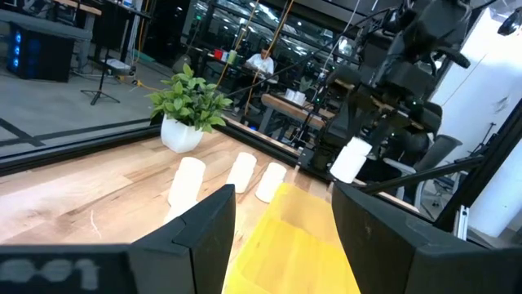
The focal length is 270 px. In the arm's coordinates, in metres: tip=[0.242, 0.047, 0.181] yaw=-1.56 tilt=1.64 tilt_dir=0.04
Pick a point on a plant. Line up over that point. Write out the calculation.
Plant: at (188, 103)
Spot straight below the gripper: below the image
Error right in the image ~ -0.139 m
Error up in the image ~ 0.419 m
Image right, in the arm's axes = (cos(yaw), sin(yaw)) = (cos(-1.56), sin(-1.56)) = (0.011, -1.000)
Image up, in the arm's axes = (-sin(yaw), cos(yaw)) = (1.000, 0.011)
Move = error right * image right + error up * image up = -0.139 * (0.011, -1.000) + 0.419 * (1.000, 0.011) = (0.417, 0.144) m
New position = tip + move = (0.242, 0.047) + (0.417, 0.144) = (0.659, 0.191) m
Distance to move = sqrt(0.417**2 + 0.144**2) = 0.441 m
Lined up already (within 0.02 m)? 0.441 >= 0.02, so no
